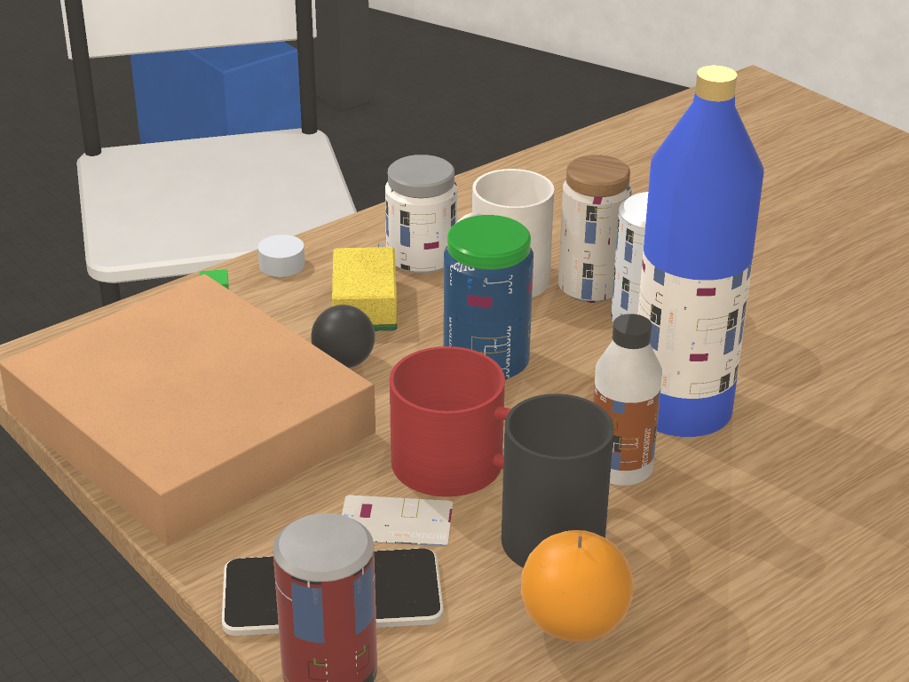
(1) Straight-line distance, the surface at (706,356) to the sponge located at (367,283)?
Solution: That's roughly 0.34 m.
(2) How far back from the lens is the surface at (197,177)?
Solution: Its depth is about 2.70 m.
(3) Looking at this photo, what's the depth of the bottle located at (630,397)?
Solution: That's 1.24 m.
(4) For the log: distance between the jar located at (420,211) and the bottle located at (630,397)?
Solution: The distance is about 0.36 m.
